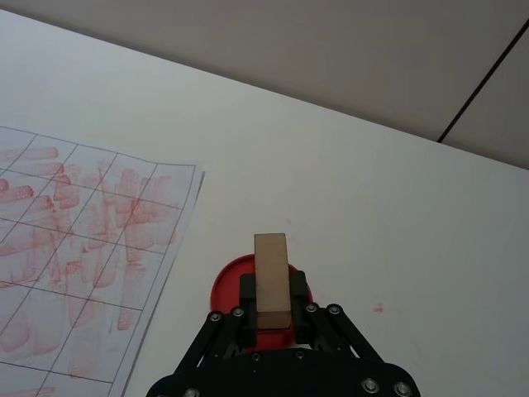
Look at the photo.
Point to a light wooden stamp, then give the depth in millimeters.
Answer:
x=272, y=277, 168 mm
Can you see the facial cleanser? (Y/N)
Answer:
N
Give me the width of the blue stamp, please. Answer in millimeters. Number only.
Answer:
Not in this picture
